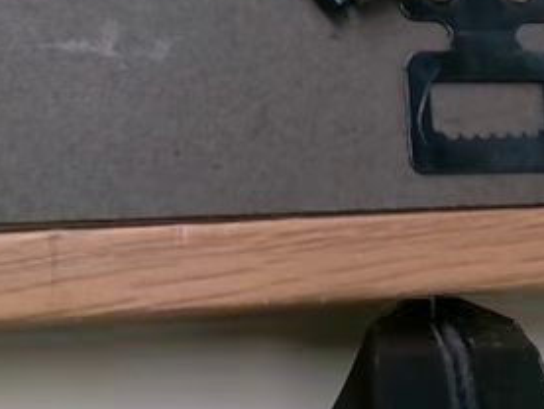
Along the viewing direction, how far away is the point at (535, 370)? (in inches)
Somewhere near 2.8 in.

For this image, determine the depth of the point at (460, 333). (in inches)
Depth: 3.2 in.

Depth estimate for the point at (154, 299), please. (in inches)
That's 3.3 in.

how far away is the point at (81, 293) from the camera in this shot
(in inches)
Around 3.3 in.

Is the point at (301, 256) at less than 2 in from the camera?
No.

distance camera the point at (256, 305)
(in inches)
The point at (256, 305) sits about 3.4 in away.

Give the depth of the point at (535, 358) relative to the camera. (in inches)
It's about 2.8 in away.

